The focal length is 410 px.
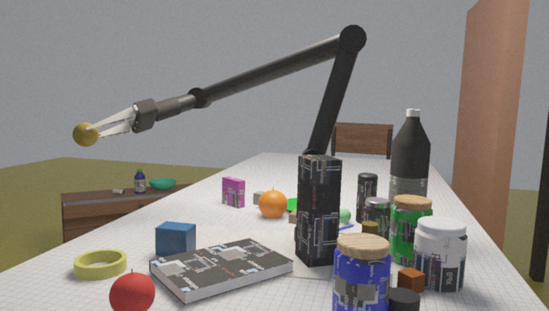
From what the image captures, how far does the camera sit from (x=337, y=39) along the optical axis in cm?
87.5

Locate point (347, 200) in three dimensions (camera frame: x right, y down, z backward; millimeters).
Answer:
(242, 148, -1355)

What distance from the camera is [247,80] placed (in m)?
1.012

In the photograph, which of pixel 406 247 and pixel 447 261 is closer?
pixel 447 261

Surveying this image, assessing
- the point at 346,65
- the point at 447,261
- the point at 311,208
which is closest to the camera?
the point at 447,261

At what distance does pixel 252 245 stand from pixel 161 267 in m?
0.198

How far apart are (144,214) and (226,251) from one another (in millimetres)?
418

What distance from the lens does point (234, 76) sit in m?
1.039

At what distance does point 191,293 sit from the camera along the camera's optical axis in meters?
0.657

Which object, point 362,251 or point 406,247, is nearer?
point 362,251

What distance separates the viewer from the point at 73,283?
721mm

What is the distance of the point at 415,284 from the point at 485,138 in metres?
1.316

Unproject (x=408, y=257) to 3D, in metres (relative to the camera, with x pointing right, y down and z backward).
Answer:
(0.268, 0.203, -0.820)

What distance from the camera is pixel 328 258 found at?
2.672 feet

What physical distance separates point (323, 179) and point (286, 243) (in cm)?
22.3

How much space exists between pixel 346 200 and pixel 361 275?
799 mm

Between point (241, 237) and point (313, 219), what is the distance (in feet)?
0.793

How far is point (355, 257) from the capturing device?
0.568 m

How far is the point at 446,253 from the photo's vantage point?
700 millimetres

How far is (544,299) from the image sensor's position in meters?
2.169

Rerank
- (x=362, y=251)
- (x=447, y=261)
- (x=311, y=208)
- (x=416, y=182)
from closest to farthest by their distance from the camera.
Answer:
(x=362, y=251)
(x=447, y=261)
(x=311, y=208)
(x=416, y=182)

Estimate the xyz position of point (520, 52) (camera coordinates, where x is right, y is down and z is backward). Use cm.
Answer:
(93.2, -38.9, -156.2)

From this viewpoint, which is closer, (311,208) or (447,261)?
(447,261)
